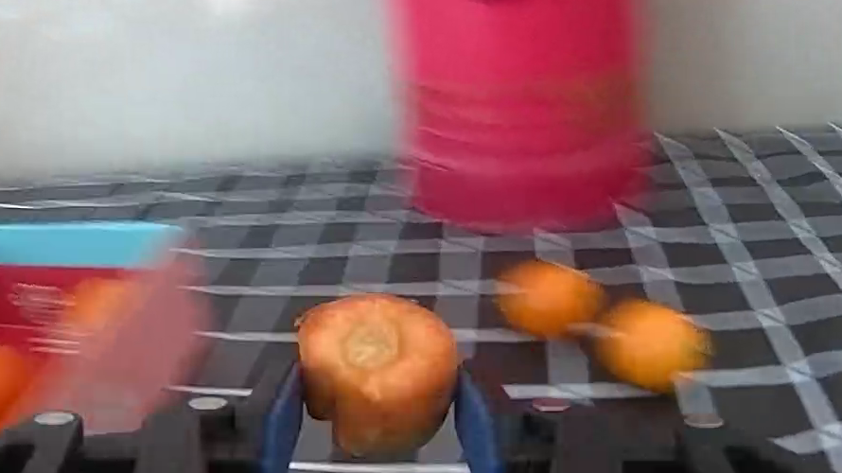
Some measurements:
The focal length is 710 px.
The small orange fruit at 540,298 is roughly 4.1 centimetres across.
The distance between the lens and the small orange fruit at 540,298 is 27.1 centimetres.
